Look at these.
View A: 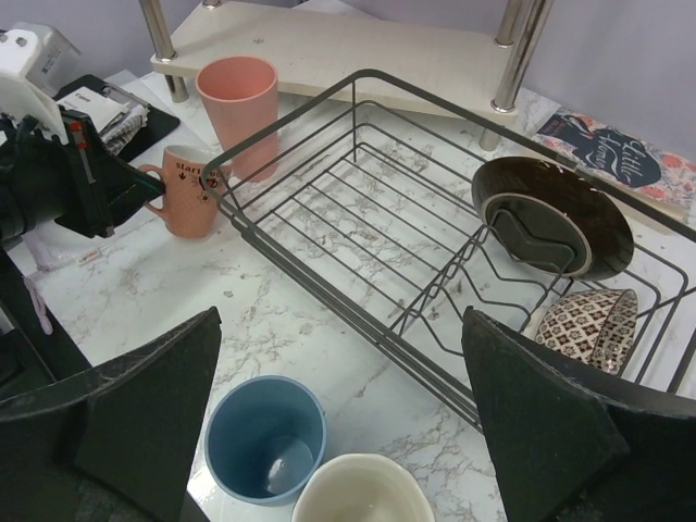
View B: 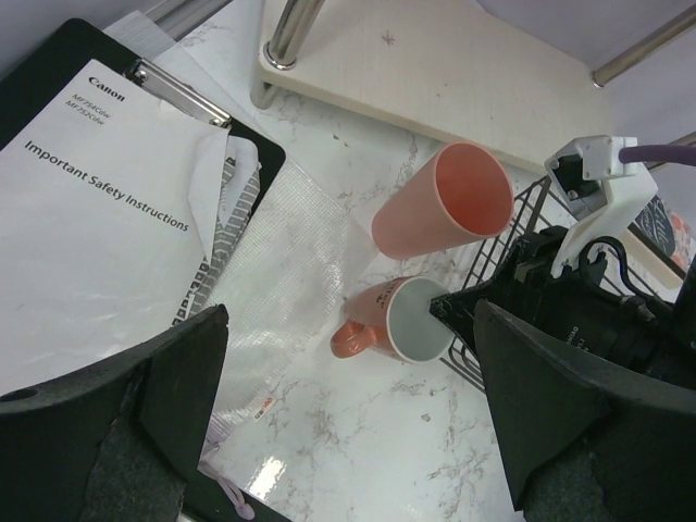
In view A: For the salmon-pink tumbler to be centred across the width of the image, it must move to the right.
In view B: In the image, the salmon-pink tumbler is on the right.
